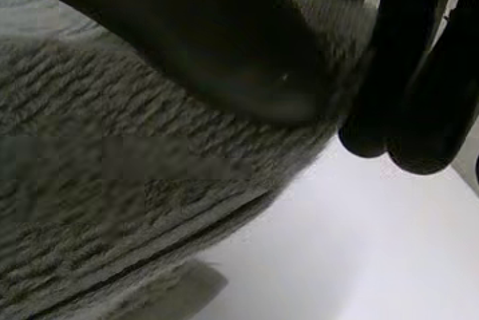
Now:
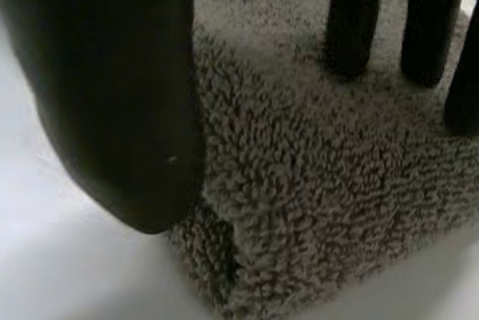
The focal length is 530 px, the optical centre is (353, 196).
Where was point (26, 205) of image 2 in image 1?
out of view
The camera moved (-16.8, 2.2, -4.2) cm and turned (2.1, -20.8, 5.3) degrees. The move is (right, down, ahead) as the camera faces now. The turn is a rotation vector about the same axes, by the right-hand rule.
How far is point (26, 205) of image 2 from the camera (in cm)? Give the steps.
Same point in image 1: out of view, so can't triangulate
Depth by eye ≈ 13.3 cm
